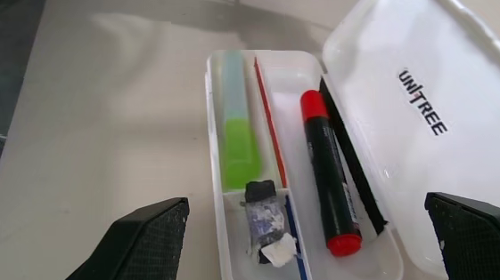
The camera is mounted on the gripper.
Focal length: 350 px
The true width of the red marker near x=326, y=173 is 1.6 centimetres.
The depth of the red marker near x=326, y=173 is 19.5 centimetres.
